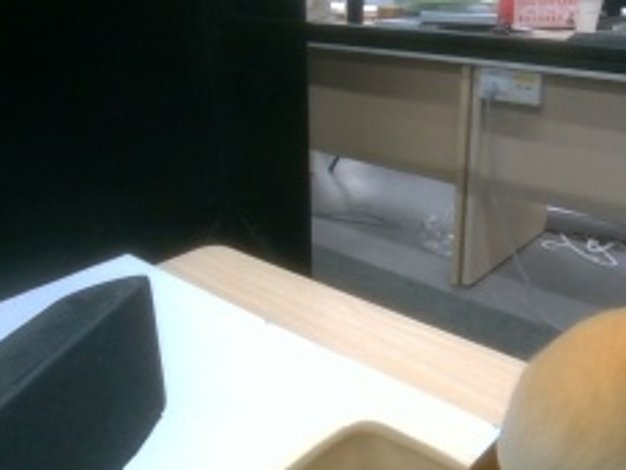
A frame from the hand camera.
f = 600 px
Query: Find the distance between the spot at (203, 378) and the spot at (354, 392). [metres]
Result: About 0.102 m.
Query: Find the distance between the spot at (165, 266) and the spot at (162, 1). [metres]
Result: About 0.957 m.
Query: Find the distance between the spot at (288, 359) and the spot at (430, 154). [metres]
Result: About 1.292 m.
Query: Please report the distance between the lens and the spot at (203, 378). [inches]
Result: About 16.1 in.
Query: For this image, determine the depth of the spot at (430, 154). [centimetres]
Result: About 162.7 cm.
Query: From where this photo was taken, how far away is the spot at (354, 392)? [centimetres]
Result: About 38.5 cm.
